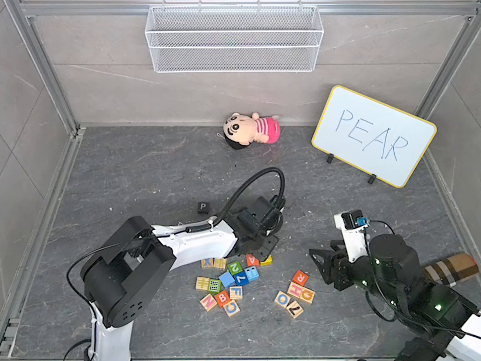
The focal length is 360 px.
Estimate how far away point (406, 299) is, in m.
0.57
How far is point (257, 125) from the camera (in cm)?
114.3
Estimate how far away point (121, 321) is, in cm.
49.4
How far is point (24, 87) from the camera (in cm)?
101.2
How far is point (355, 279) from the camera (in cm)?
67.1
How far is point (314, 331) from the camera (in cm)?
82.3
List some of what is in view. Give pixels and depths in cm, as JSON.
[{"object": "wooden N block", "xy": [209, 302], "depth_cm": 84.9}, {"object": "whiteboard with yellow frame", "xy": [388, 142], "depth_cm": 102.5}, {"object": "wooden 7 block", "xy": [294, 309], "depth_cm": 83.7}, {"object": "white wire mesh basket", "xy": [281, 43], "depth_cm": 95.5}]
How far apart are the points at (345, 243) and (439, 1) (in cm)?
70.1
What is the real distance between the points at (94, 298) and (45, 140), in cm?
75.1
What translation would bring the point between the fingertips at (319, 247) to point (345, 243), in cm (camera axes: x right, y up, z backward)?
2.5, 3.0, 9.5
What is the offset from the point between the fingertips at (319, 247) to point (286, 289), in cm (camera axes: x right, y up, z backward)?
-5.7, -12.6, -9.5
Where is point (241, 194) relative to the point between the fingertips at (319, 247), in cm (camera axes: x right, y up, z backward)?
-17.2, 12.2, 7.8
